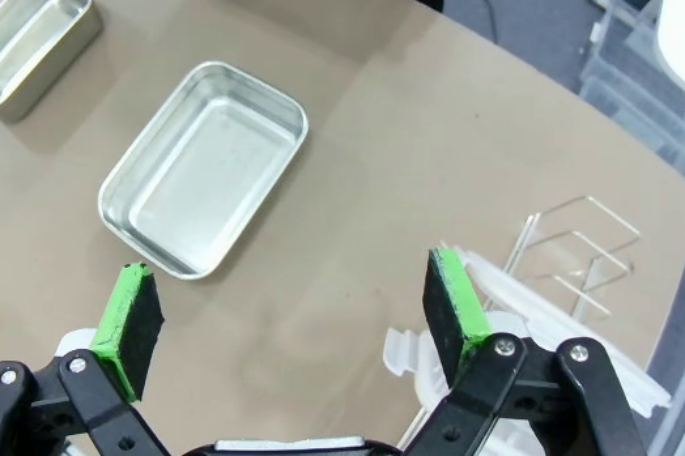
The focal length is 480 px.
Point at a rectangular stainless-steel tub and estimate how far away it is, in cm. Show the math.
Location: (181, 196)
Opposite edges: (146, 127), (259, 206)
Span in the image = sqrt((259 - 146)^2 + (206 - 127)^2) = 138 px
Real span: about 12.7 cm
Depth = focal length * real span / span in the image = 480 * 12.7 / 138 = 44.2 cm
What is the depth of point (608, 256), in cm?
39.9
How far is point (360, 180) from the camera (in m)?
0.447
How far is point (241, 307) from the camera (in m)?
0.411
